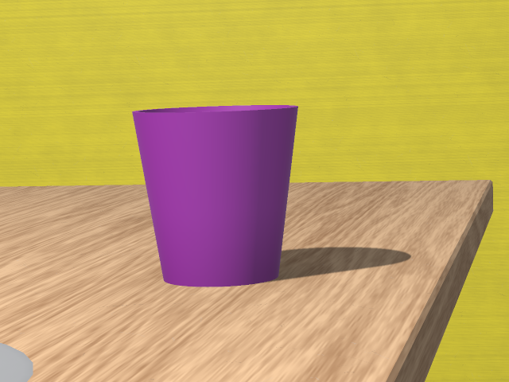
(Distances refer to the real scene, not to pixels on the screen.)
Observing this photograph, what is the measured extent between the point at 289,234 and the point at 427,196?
249 millimetres

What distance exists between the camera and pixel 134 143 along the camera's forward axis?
3301 millimetres

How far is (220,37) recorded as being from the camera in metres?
3.258

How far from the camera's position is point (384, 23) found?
10.565ft

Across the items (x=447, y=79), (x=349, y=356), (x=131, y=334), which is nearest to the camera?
(x=349, y=356)

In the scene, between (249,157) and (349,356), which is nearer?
(349,356)

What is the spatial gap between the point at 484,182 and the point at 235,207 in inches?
22.62

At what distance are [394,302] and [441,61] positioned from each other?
2.600 meters

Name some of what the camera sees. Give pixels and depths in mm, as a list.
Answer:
- cup (218, 189): 712 mm

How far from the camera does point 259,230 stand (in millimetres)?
725

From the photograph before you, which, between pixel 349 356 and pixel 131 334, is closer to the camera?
pixel 349 356

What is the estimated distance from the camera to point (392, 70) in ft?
10.592

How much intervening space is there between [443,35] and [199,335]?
8.796ft

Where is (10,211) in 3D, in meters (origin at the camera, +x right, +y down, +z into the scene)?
(-0.193, 0.016, 1.136)

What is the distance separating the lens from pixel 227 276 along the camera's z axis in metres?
0.723

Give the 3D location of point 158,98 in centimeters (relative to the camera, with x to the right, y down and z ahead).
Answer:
(-22.0, -21.2, 328.5)

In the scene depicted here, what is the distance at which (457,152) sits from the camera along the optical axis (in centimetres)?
323.2

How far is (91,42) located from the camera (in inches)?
129.46
